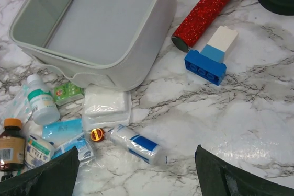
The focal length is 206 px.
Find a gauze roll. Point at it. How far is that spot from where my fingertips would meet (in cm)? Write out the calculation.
Where the fingertips would meet: at (136, 154), depth ≈ 14.9 cm
Gauze roll: at (135, 145), depth ≈ 31.3 cm
Ahead = object depth - fingertip depth = 31.3 - 14.9 = 16.4 cm
Right of the fingertips ≈ -0.8 cm
Down from the fingertips ≈ 0.8 cm
Straight-line distance = sqrt(ahead^2 + right^2 + down^2) = sqrt(16.4^2 + (-0.8)^2 + 0.8^2) = 16.4 cm
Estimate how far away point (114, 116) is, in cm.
35.2
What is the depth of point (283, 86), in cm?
30.3
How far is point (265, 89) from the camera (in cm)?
31.0
